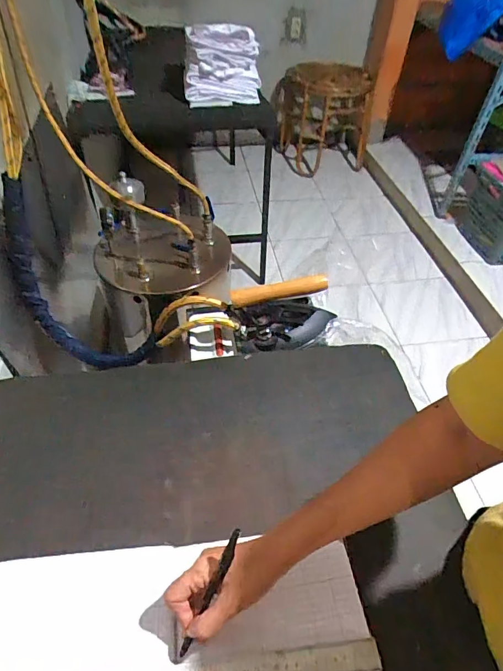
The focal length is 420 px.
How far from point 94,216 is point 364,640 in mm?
1630

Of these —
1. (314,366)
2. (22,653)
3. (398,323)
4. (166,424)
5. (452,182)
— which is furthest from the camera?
(452,182)

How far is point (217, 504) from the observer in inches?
21.68

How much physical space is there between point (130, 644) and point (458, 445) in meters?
0.376

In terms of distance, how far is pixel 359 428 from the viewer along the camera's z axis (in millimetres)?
617

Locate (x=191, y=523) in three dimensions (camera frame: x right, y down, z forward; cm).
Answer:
(-7.6, 23.8, 53.5)

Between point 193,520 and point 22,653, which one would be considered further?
point 193,520

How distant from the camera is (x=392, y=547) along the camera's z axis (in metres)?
0.519

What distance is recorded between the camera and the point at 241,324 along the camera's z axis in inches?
29.67

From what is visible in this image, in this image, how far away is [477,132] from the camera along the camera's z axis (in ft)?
6.536

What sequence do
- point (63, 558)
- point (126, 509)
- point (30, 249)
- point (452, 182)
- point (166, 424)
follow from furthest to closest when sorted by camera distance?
1. point (452, 182)
2. point (30, 249)
3. point (166, 424)
4. point (126, 509)
5. point (63, 558)

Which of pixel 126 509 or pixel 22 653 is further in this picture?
pixel 126 509

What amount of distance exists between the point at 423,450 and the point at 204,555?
0.236m

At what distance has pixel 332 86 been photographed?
2296 mm

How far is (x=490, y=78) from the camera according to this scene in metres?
2.007

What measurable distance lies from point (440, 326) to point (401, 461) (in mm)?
1566

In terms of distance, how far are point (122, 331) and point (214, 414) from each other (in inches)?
32.32

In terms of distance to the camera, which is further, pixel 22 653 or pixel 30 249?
pixel 30 249

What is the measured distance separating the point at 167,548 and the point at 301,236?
1973 mm

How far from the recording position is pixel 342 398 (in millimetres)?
657

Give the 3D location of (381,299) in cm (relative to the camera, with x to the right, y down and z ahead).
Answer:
(58.9, -16.1, 192.1)

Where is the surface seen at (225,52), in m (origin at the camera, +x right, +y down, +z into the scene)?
(-0.091, -0.981, 1.468)

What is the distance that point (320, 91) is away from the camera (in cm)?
237.6
